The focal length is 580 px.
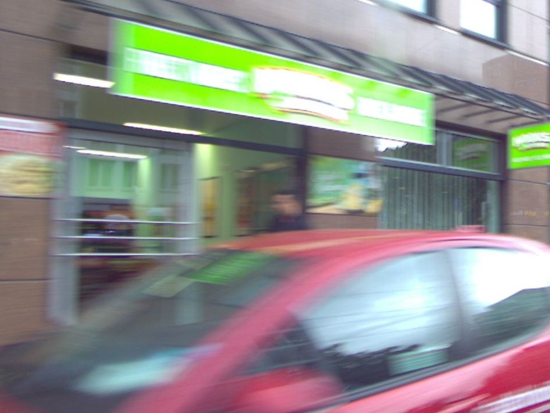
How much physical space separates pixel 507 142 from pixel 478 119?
0.82 meters

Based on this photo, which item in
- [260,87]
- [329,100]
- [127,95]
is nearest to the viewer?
[127,95]

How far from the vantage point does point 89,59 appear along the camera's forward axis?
562 cm

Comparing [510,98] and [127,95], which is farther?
[510,98]

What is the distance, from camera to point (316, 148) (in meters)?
6.60

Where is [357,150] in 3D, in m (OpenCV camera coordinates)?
(1.02, -0.65, 6.91)

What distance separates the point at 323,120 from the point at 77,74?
2.72 metres

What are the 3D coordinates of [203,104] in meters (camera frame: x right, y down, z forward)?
(-0.61, -0.87, 5.31)

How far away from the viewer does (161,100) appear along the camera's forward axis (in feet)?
16.9

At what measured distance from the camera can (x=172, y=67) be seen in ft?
17.0

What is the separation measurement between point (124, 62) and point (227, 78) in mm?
901

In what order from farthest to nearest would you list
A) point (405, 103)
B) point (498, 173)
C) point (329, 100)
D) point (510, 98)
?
point (498, 173)
point (510, 98)
point (405, 103)
point (329, 100)

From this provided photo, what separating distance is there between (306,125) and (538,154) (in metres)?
3.99

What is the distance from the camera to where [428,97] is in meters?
6.63

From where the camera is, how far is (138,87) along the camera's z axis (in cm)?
507

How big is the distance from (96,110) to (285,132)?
277 centimetres

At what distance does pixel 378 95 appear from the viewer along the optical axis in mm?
6297

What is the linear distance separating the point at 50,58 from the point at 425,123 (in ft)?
15.1

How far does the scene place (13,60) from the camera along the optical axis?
5.18 meters

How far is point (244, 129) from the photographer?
8626 mm

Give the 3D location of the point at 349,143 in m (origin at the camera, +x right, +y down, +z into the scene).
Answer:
(0.90, -0.72, 6.85)

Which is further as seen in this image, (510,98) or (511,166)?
(511,166)

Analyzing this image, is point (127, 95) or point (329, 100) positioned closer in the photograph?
point (127, 95)
